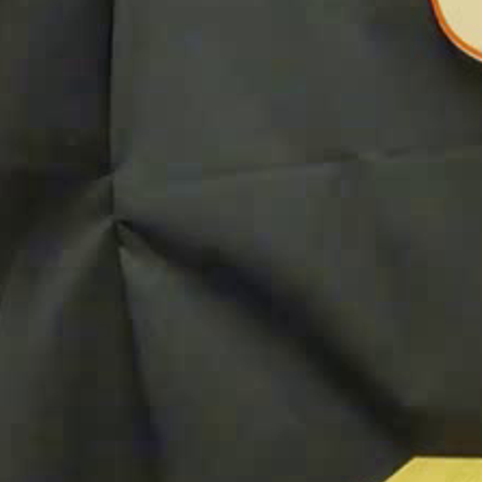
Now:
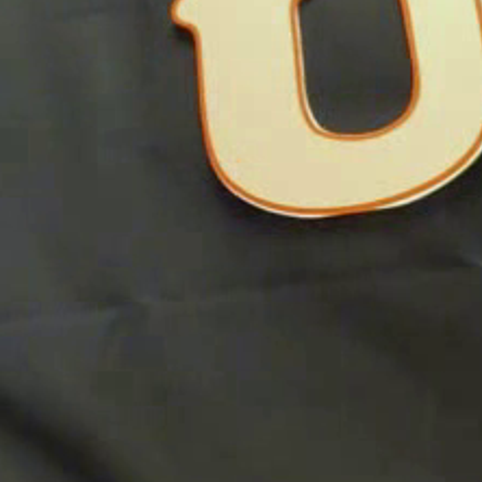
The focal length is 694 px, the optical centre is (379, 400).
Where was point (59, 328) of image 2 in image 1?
[280, 187]
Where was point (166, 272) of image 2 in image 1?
[397, 130]
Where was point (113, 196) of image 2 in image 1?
[339, 56]
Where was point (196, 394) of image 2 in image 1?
[428, 253]
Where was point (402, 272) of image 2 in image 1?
out of view
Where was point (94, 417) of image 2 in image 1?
[315, 278]
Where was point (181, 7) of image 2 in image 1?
out of view
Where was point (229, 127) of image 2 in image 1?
out of view
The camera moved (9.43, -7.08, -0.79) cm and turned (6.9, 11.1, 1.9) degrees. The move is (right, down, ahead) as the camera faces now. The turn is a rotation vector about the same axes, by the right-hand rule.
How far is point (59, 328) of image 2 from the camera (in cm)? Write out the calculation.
Same point in image 1: (280, 187)
Lens distortion: too large to triangulate
Depth by eye ≈ 64.1 cm
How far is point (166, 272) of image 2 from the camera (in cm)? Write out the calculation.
Same point in image 1: (397, 130)
Lens distortion: too large to triangulate
Depth by eye ≈ 63.4 cm
